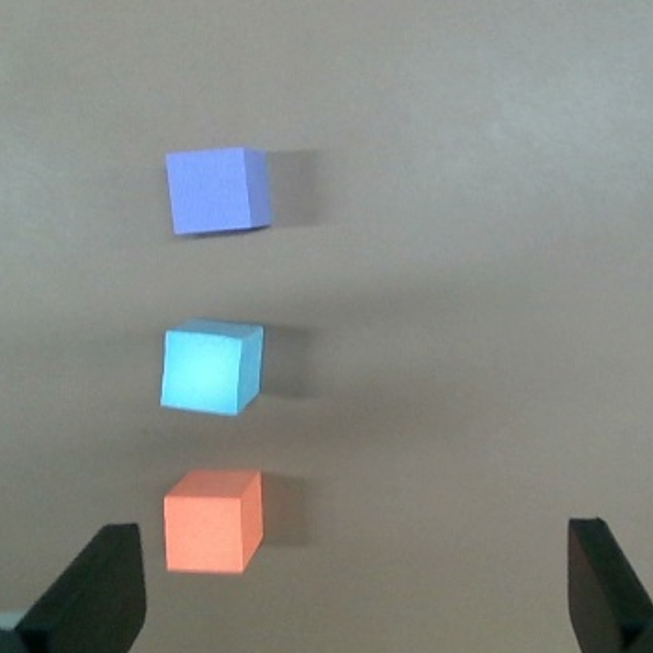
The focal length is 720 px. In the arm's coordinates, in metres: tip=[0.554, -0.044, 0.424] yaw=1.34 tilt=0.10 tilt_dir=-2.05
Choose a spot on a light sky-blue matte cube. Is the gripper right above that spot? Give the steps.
Light sky-blue matte cube: at (209, 355)
Spot straight below the gripper: (438, 294)
Gap right in the image ≈ -0.170 m
Gap up in the image ≈ -0.038 m
Image right, in the arm's axes = (cos(yaw), sin(yaw)) = (cos(1.34), sin(1.34)) = (0.229, 0.973)
Image up, in the arm's axes = (-sin(yaw), cos(yaw)) = (-0.973, 0.229)
Move = gap right · image right + gap up · image up = -0.170 · (0.229, 0.973) + (-0.038) · (-0.973, 0.229) = (-0.002, -0.174) m
Goal = tip + move = (0.554, -0.044) + (-0.002, -0.174) = (0.552, -0.218) m
Distance to move = √((-0.002)² + (-0.174)²) = 0.174 m
Lined up (within 0.02 m)? 0.174 ≥ 0.02, so no
